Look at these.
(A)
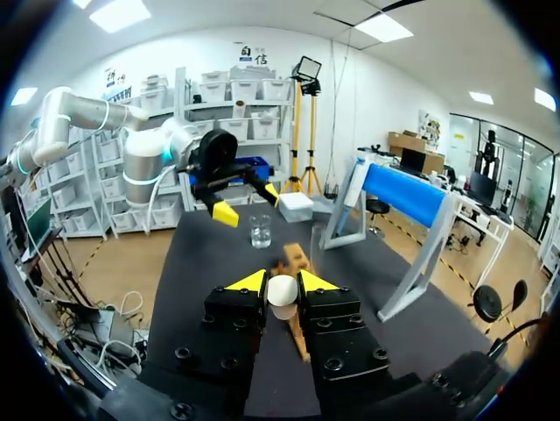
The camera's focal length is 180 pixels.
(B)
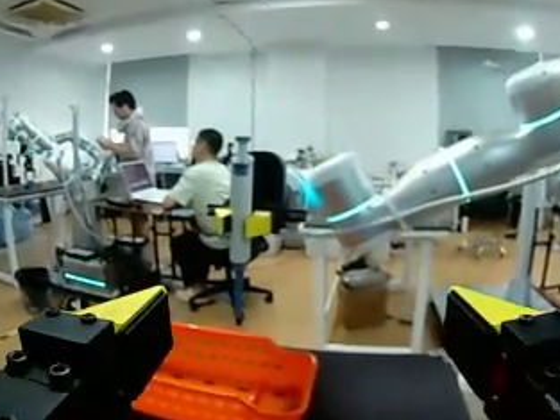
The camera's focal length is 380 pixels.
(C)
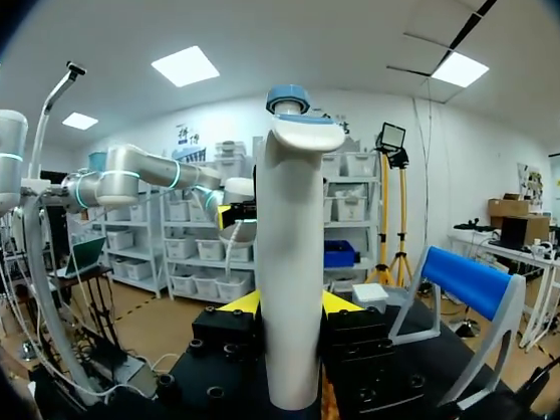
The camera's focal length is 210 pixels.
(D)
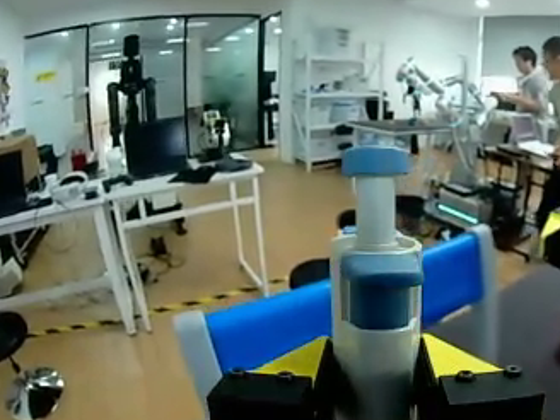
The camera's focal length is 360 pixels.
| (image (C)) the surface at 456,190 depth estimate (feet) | 7 |
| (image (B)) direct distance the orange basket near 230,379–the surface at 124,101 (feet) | 9 |
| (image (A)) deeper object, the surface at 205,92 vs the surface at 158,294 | surface at 205,92 |
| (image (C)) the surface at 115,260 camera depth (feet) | 8 |
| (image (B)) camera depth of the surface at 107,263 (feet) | 8 |
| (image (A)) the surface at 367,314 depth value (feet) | 1 |
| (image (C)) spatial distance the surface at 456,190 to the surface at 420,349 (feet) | 9 |
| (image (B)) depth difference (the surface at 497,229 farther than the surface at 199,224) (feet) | 6 |
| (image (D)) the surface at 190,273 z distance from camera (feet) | 8 |
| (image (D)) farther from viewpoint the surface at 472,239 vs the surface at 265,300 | surface at 472,239 |
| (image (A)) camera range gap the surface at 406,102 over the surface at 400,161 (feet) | 3 |
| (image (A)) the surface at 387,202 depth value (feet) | 1 |
